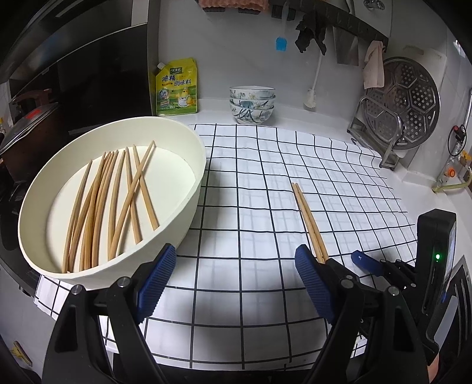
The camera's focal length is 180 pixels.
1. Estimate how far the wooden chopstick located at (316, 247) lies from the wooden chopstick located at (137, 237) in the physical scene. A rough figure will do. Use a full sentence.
The 3D distance between the wooden chopstick located at (137, 237) and the wooden chopstick located at (316, 247) comes to 9 inches.
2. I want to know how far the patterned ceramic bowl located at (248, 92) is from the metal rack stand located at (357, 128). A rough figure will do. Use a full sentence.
A string stretched from the patterned ceramic bowl located at (248, 92) to the metal rack stand located at (357, 128) would measure 18 inches.
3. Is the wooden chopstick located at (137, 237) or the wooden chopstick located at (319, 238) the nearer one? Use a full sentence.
Measured from the camera, the closer of the wooden chopstick located at (137, 237) and the wooden chopstick located at (319, 238) is the wooden chopstick located at (137, 237).
